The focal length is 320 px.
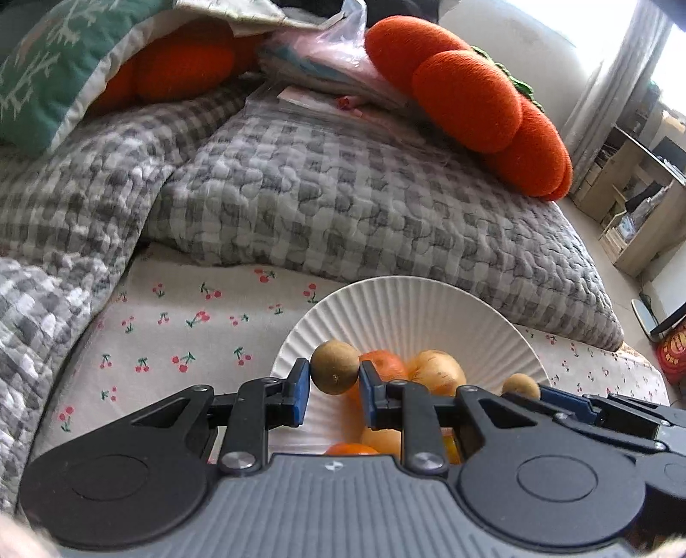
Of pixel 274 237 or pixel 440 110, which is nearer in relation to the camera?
pixel 274 237

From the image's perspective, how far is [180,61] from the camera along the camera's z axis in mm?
277

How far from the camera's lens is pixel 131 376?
7.17 inches

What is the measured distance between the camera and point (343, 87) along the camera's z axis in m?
0.366

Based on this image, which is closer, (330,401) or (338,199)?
(330,401)

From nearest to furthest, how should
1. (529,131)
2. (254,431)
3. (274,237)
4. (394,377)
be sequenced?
(254,431) < (394,377) < (274,237) < (529,131)

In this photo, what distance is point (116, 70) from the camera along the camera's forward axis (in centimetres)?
21.3

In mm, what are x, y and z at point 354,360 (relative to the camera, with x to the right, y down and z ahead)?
(10, 30, 141)

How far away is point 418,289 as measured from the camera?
0.234m

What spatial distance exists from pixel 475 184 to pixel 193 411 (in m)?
0.352

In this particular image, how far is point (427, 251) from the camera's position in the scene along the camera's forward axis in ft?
0.855

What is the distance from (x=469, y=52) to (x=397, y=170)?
18.0 centimetres

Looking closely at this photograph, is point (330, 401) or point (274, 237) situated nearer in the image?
point (330, 401)

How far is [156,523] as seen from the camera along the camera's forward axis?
0.038 meters

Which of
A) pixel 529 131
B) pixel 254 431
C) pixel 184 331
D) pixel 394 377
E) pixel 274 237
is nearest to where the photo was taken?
pixel 254 431

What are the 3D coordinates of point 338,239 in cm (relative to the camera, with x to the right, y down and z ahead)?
(0.4, -4.3, 25.1)

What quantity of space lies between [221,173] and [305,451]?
0.213m

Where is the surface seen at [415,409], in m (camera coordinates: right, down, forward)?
(0.023, 0.032, 0.083)

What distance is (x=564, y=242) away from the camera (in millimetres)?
307

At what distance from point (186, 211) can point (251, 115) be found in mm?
152

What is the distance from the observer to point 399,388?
4.05 inches

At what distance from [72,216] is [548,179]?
487mm

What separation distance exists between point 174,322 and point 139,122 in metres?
0.217
